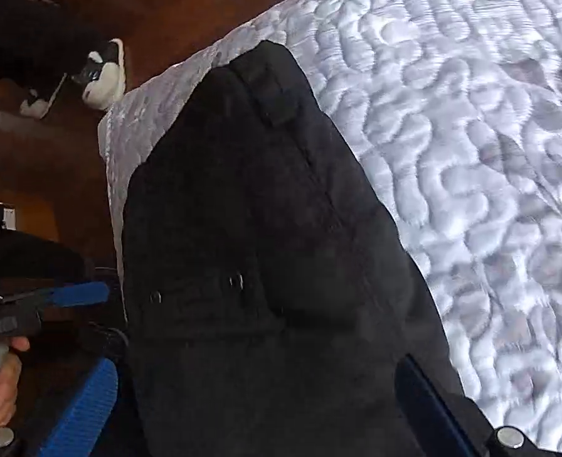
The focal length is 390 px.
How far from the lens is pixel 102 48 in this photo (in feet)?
3.540

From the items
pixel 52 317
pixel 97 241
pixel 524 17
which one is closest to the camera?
pixel 524 17

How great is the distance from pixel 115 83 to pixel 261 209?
3.613 ft

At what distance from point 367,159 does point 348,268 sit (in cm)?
7.3

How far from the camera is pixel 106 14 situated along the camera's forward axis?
1.252 metres

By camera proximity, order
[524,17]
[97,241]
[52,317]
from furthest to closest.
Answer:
1. [97,241]
2. [52,317]
3. [524,17]

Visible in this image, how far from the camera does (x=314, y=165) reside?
8.49 inches

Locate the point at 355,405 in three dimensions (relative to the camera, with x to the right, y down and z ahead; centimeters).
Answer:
(3.9, 8.8, 17.8)

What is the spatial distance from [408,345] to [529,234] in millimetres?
92

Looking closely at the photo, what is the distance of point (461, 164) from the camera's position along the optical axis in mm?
203

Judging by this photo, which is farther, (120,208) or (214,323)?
(120,208)

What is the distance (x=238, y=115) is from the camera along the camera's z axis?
234mm

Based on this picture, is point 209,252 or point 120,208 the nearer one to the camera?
point 209,252

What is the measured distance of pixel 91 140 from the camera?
1.185 metres

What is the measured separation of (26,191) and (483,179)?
173.1 centimetres

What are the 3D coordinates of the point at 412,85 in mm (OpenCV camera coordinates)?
(82, -89, 219)

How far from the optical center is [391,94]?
22.4 centimetres

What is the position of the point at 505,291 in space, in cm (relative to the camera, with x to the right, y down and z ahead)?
(12.5, 3.2, 18.6)

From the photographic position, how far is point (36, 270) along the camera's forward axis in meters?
0.817

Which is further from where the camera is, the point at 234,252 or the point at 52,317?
the point at 52,317

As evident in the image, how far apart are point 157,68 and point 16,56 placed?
445 mm

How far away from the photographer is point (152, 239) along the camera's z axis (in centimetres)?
26.3

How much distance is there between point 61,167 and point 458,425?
1498 millimetres
